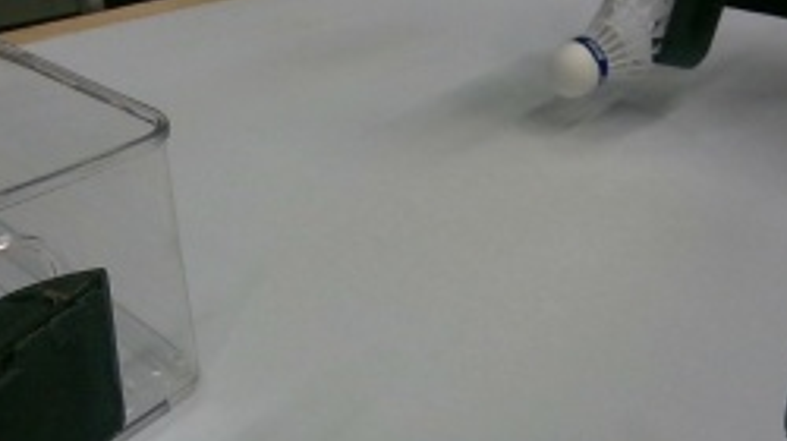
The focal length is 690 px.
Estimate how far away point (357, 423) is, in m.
0.18
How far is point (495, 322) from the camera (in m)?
0.22
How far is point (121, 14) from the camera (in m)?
0.55
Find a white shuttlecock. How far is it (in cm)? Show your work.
Location: (609, 51)
Edges: (602, 7), (652, 50)
Size in pixels = sqrt((652 - 602)^2 + (50 - 7)^2) = 66 px
Real size: about 3.2 cm
Distance = focal length * real size / size in pixels = 690 * 3.2 / 66 = 33.5 cm
